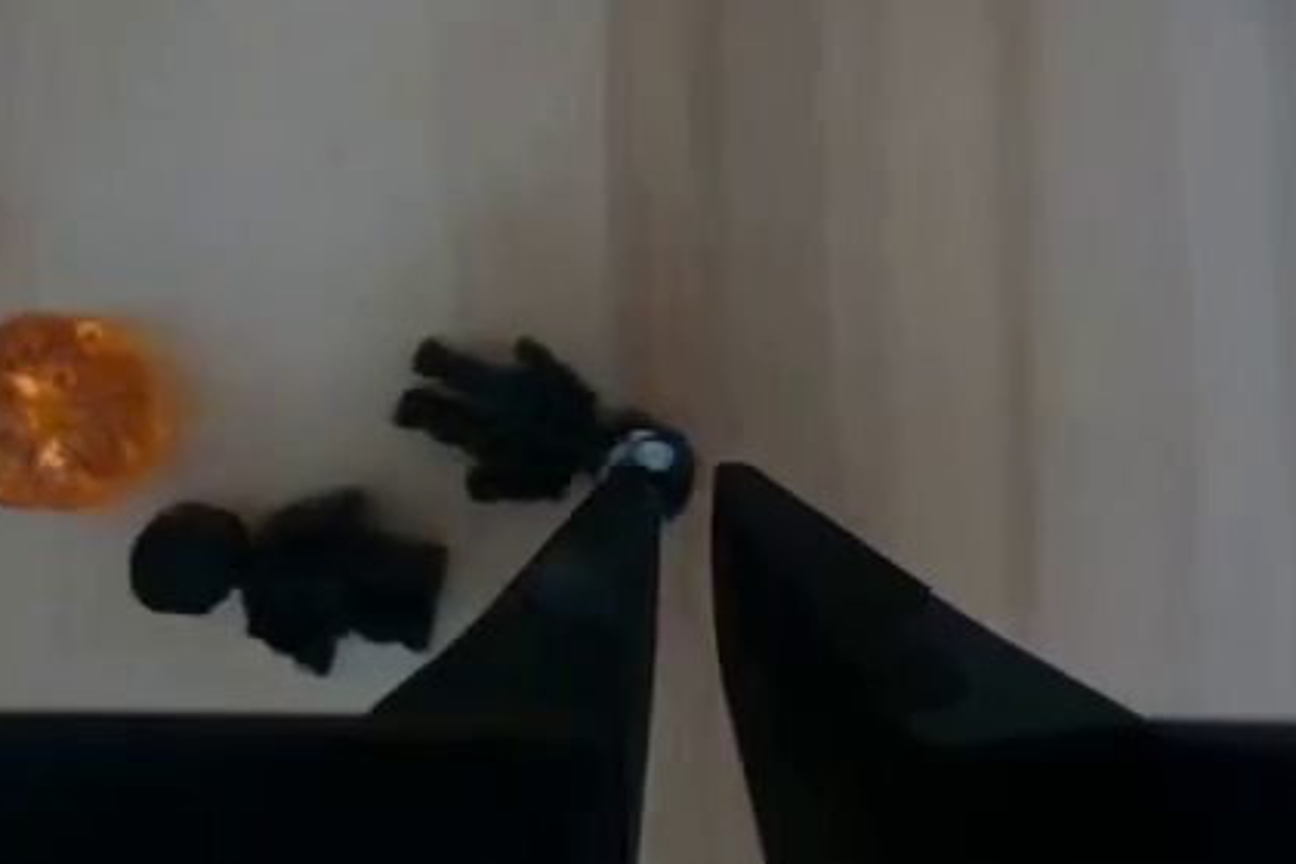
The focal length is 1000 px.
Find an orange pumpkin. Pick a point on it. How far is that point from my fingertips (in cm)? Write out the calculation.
Where the fingertips would meet: pixel (673, 505), depth: about 10.9 cm
Orange pumpkin: pixel (60, 411), depth: about 11.0 cm
Forward = object depth - fingertip depth = 11.0 - 10.9 = 0.1 cm
Right of the fingertips: about -6.8 cm
Down from the fingertips: about -1.0 cm
Total distance = sqrt(forward^2 + right^2 + down^2) = sqrt(0.1^2 + (-6.8)^2 + (-1.0)^2) = 6.9 cm
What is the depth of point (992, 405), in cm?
12.5
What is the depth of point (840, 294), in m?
0.12
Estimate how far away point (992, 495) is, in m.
0.12
